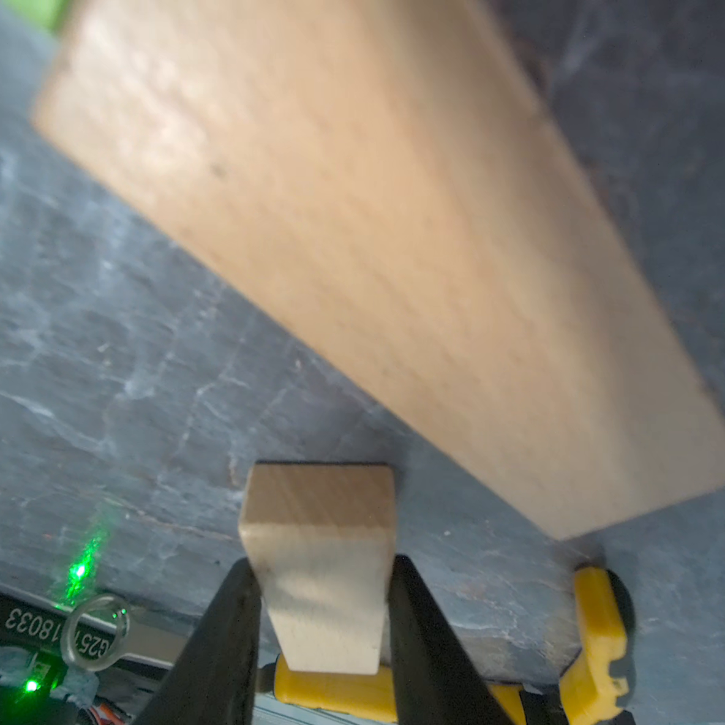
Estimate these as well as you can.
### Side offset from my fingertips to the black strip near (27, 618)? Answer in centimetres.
left: 9.8 centimetres

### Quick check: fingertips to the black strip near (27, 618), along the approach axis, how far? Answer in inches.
0.8 inches

